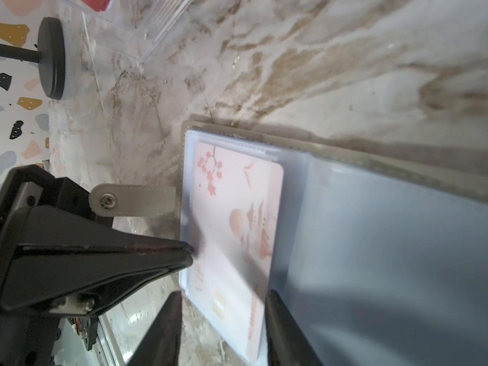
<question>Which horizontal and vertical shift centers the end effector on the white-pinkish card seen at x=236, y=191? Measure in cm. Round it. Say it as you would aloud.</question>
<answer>Zero centimetres right, three centimetres up</answer>
